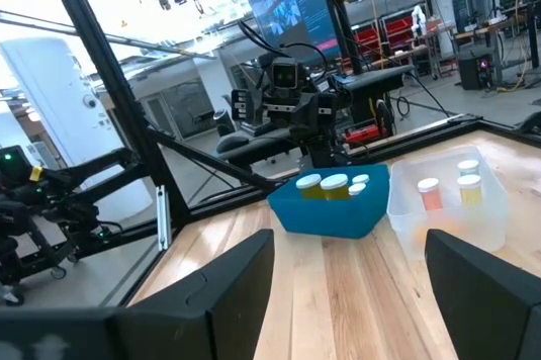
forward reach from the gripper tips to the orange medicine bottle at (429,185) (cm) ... 30.9
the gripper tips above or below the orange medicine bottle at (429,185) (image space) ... below
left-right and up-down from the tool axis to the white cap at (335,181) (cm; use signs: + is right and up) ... (1.5, -13.2)
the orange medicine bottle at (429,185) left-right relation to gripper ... right
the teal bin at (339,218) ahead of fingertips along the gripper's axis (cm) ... 34.2
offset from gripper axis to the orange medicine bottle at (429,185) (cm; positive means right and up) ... (13.4, -9.8)
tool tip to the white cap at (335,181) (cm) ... 43.8
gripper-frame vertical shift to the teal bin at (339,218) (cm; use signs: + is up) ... -16.4
